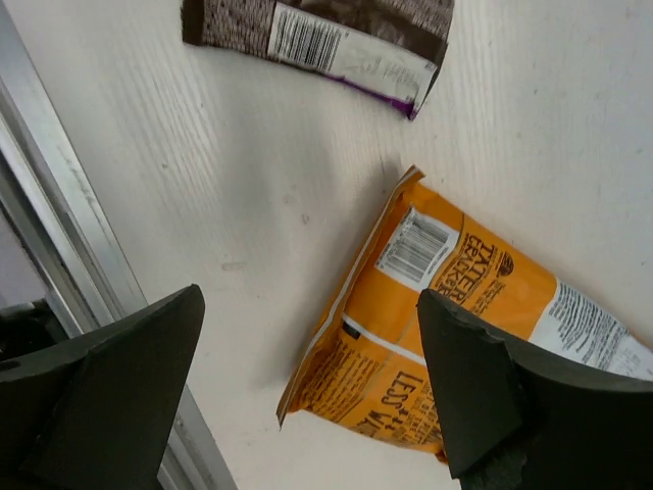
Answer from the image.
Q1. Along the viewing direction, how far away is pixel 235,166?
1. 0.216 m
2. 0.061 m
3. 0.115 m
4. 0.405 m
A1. 1. 0.216 m

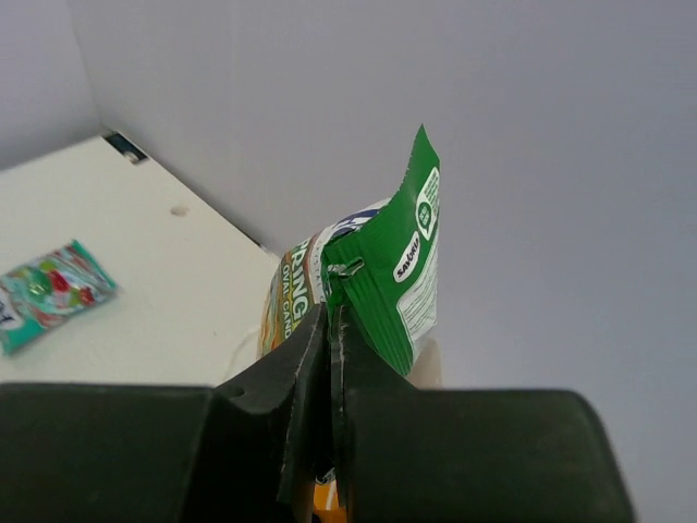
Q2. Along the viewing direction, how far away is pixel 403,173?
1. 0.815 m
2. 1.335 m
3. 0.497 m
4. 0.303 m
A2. 3. 0.497 m

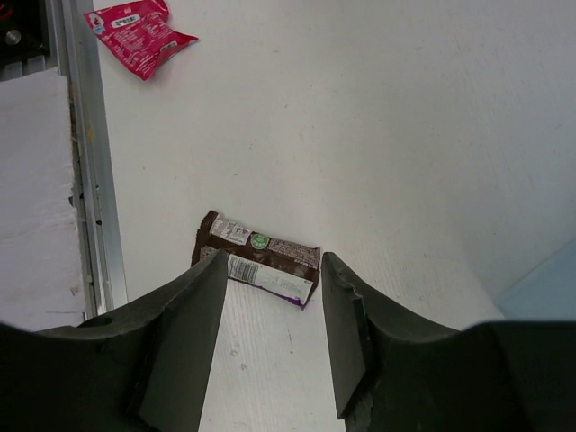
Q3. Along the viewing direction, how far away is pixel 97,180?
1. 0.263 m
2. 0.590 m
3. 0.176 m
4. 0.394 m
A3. 4. 0.394 m

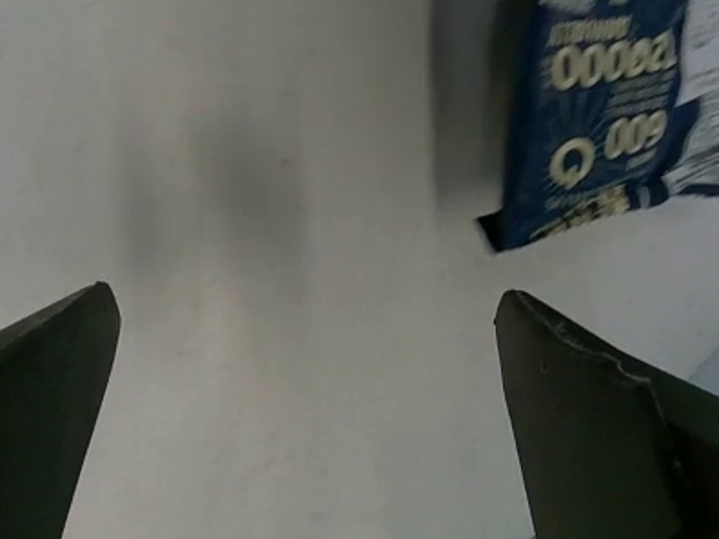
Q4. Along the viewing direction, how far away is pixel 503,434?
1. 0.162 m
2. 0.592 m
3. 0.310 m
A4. 3. 0.310 m

